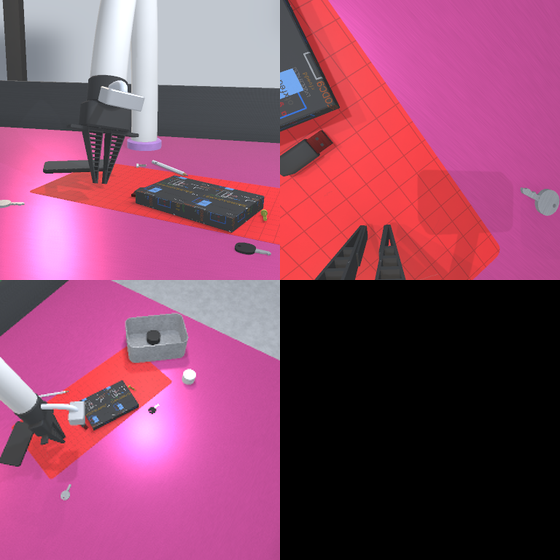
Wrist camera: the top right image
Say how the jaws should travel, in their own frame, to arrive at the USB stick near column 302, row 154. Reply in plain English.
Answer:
Looks like 1.8 inches to the left, 2.4 inches up and 0.2 inches forward.
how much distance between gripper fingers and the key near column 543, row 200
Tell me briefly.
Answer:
roughly 6.3 inches
